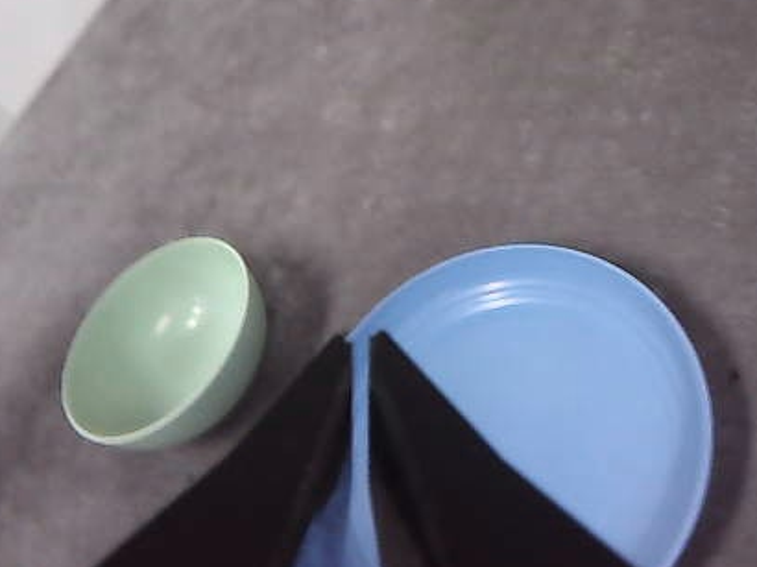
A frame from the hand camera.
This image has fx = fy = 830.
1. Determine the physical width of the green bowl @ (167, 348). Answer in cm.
Maybe 13.2 centimetres.
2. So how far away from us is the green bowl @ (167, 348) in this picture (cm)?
Looks like 54.7 centimetres.
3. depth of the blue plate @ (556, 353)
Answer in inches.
Estimated at 16.5 inches.
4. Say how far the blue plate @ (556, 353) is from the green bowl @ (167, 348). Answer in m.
The distance is about 0.260 metres.
